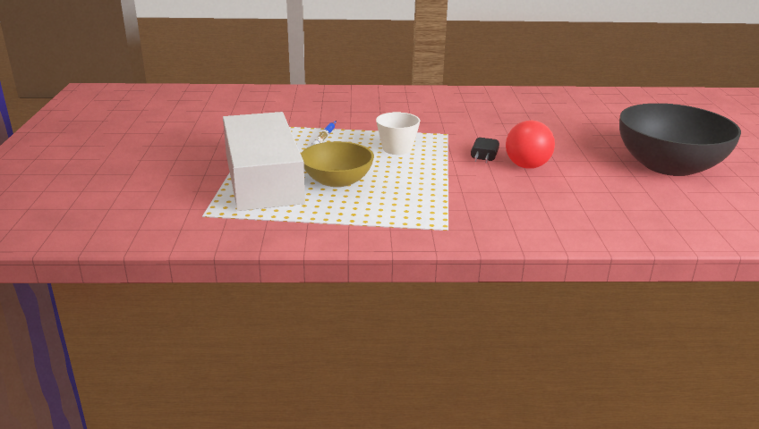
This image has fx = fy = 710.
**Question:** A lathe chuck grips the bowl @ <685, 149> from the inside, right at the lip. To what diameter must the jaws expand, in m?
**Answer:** 0.129 m.

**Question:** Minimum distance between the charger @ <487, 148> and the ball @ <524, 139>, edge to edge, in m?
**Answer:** 0.014 m.

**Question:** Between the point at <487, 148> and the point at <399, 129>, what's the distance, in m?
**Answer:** 0.109 m.

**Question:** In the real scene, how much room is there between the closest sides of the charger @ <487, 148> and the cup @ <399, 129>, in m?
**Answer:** 0.069 m.

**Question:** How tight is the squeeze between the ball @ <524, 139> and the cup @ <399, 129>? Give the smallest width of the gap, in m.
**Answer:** 0.106 m.

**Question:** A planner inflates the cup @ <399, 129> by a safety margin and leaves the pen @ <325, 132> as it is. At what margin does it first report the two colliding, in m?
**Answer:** 0.073 m.

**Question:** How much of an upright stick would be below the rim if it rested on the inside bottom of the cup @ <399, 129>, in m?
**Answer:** 0.030 m.

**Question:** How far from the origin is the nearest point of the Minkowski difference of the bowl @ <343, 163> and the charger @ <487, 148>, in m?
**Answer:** 0.128 m.

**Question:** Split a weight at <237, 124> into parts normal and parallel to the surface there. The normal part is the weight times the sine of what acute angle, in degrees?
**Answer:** 90 degrees.

